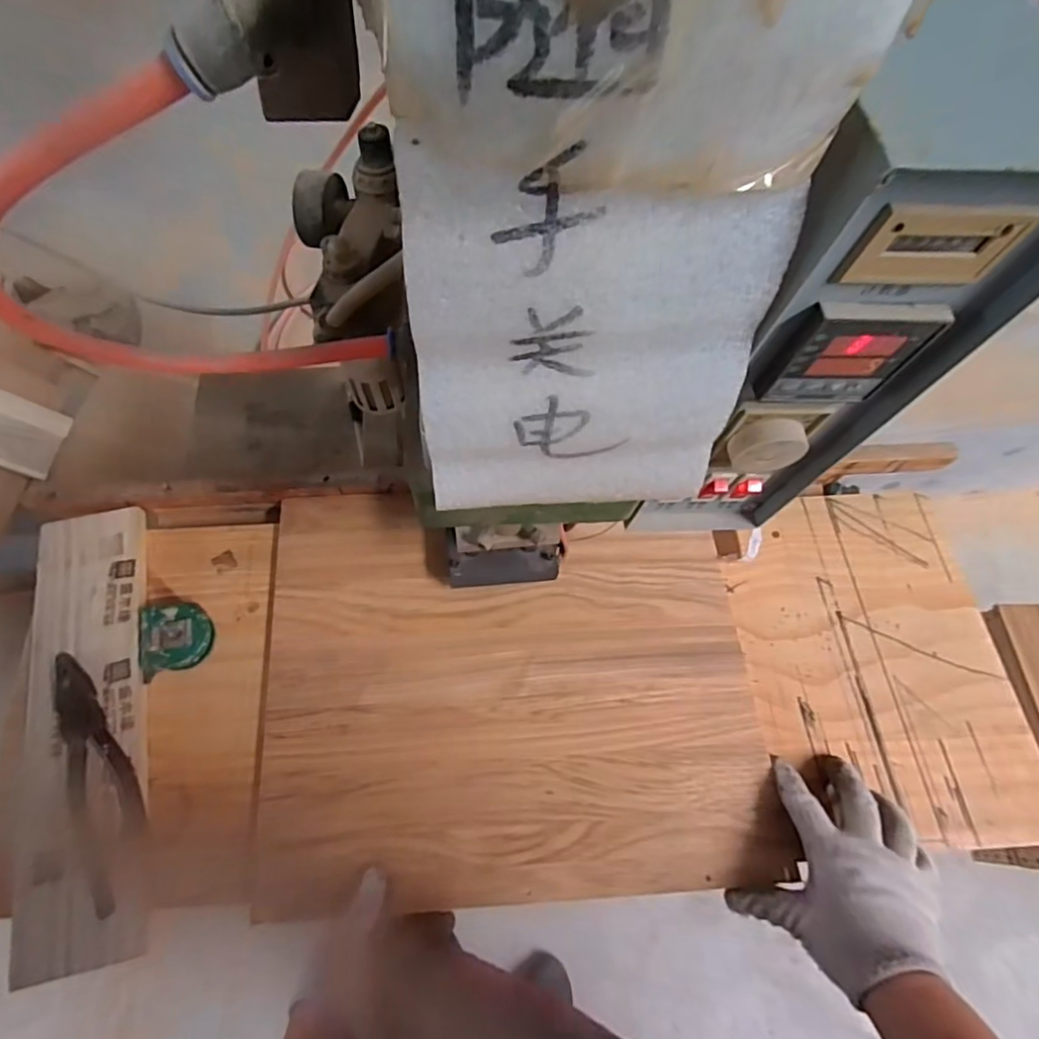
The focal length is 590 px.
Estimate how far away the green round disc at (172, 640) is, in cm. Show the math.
Edge pixels: (150, 601), (150, 682)
Real size ≈ 7.1 cm
Apparent size = 682 - 601 = 81 px
Depth = focal length * real size / apparent size = 590 * 7.1 / 81 = 51.7 cm
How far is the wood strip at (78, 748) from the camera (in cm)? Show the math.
Edge pixels: (99, 512), (78, 974)
Real size ≈ 38.6 cm
Apparent size = sqrt((99 - 78)^2 + (974 - 512)^2) = 462 px
Depth = focal length * real size / apparent size = 590 * 38.6 / 462 = 49.3 cm
